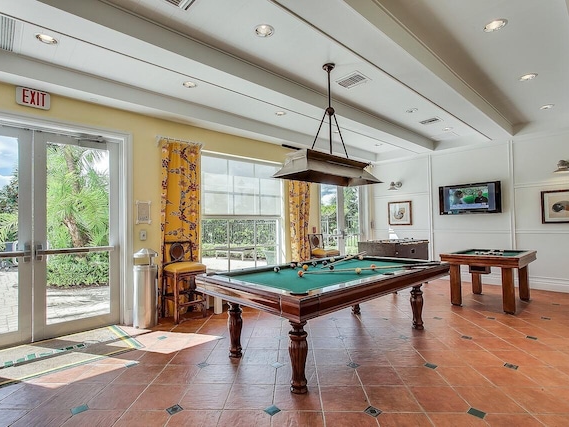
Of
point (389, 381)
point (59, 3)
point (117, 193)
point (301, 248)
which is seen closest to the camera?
point (59, 3)

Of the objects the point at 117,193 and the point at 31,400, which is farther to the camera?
the point at 117,193

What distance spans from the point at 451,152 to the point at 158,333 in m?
6.39

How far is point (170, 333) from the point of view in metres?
3.62

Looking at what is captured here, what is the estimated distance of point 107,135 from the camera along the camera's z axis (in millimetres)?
3780

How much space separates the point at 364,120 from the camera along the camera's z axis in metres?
4.76

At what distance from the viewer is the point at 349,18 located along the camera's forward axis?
234cm

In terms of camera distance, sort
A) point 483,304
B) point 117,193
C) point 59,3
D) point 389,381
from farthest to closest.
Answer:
point 483,304, point 117,193, point 389,381, point 59,3

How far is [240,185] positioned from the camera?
5.27m

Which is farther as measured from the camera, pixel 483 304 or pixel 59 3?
pixel 483 304

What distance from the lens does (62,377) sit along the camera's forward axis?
8.47 feet

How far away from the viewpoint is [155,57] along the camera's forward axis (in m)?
2.78

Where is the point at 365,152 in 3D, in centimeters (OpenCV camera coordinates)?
(184, -139, 724)

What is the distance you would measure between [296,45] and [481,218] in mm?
5283

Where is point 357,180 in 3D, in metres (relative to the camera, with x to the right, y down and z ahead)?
(0.86, -0.39, 3.77)

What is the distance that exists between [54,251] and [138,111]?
1929mm

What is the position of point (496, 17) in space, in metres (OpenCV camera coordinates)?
(1.75, -1.62, 2.66)

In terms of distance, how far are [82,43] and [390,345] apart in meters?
4.00

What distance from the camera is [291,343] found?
2.40 metres

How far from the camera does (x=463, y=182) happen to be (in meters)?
6.50

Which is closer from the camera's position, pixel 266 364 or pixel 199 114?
pixel 266 364

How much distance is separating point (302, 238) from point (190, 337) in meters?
2.97

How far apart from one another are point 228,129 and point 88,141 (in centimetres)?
185
